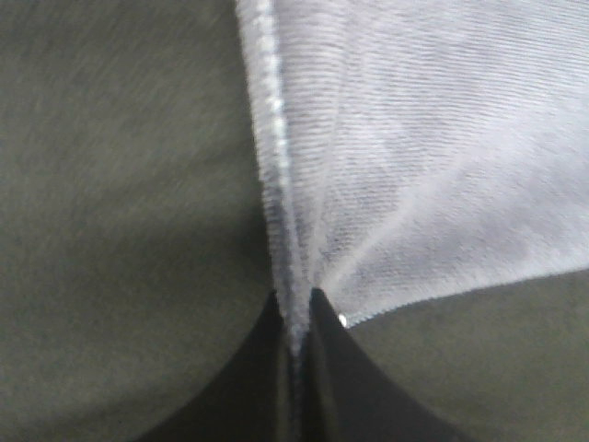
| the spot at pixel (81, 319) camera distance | 12 cm |
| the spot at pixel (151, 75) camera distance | 12 cm |
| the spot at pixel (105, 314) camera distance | 12 cm |
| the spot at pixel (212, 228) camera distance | 13 cm |
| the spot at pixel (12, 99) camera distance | 11 cm |
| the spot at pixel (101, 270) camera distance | 12 cm |
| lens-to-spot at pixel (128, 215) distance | 12 cm |
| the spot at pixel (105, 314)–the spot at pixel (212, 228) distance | 4 cm |
